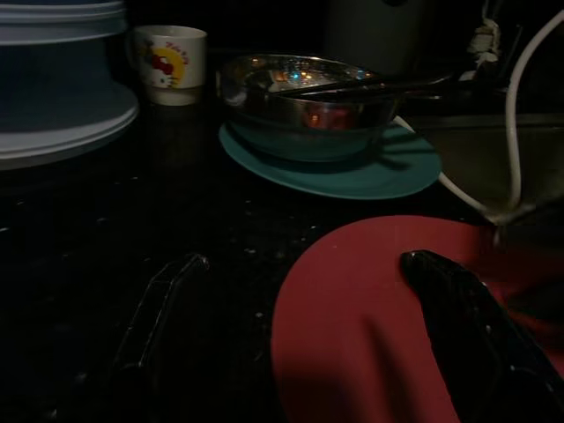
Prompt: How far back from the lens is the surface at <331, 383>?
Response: 16.3cm

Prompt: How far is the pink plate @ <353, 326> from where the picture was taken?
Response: 19.5cm

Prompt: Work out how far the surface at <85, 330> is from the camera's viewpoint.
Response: 18.0cm

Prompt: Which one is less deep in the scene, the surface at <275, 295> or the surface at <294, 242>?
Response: The surface at <275, 295>

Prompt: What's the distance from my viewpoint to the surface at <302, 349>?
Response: 17.0cm

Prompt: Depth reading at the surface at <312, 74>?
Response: 38.7cm

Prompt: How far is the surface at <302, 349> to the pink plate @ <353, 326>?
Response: 3.8cm

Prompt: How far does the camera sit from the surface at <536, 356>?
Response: 6.5cm

